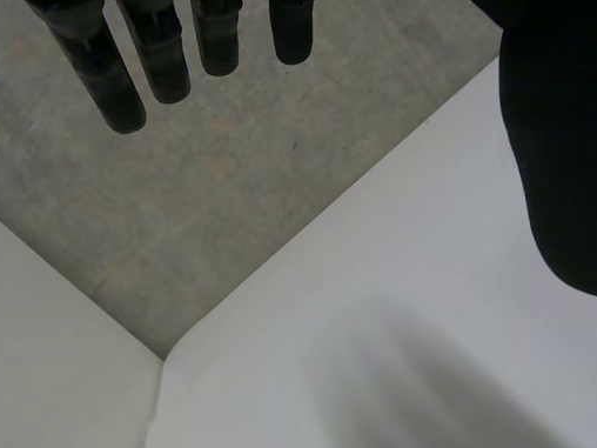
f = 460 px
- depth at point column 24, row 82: 0.577 m.
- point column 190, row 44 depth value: 0.598 m.
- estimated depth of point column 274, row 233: 0.680 m.
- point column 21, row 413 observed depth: 0.388 m.
